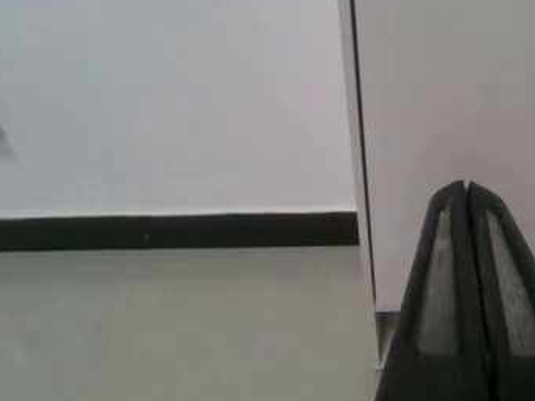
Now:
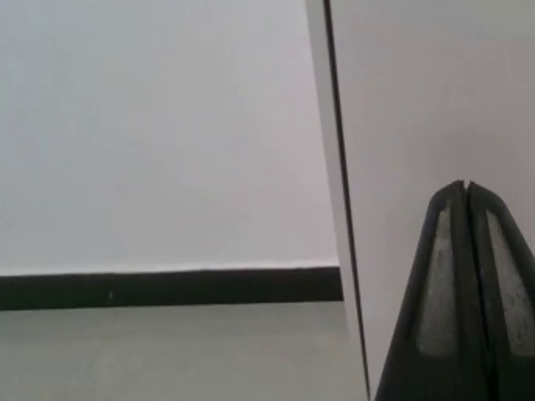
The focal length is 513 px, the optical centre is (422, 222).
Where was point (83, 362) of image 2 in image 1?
[124, 293]
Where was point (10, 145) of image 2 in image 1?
[67, 97]
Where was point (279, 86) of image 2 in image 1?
[301, 44]
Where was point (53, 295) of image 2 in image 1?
[96, 237]
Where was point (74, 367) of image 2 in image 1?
[116, 297]
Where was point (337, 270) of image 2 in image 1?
[354, 217]
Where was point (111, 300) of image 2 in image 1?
[146, 242]
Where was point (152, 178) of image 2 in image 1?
[187, 127]
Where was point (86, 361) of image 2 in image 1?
[127, 292]
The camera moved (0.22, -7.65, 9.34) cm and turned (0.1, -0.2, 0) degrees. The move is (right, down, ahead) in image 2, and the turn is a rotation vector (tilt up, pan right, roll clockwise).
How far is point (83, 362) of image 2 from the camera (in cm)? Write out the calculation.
Same point in image 1: (124, 293)
Lens distortion: small
Without the rotation = (124, 293) rotated by (-0.1, 0.2, 0) degrees = (126, 294)
Parallax in y = 294 - 362 = -68 px
Pixels from centre = 294 - 222 = 72 px
Depth = (focal length × move down - pixels from centre × move ahead) / parallax = (513 × (-7.65) - 72 × 9.34) / (-68) = (-3924.45 - 672.48) / (-68) = -4596.93 / (-68) = 67.6 cm
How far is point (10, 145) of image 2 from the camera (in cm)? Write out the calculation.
Same point in image 1: (67, 97)
Lens distortion: small
Without the rotation = (67, 97) rotated by (-0.1, 0.2, 0) degrees = (70, 98)
Parallax in x = 70 - 10 = 60 px
Pixels from centre = 70 - 422 = -352 px
Depth = (focal length × move right - pixels from centre × move ahead) / parallax = (513 × 0.22 - (-352) × 9.34) / 60 = (112.86 - (-3287.68)) / 60 = 3400.54 / 60 = 56.7 cm
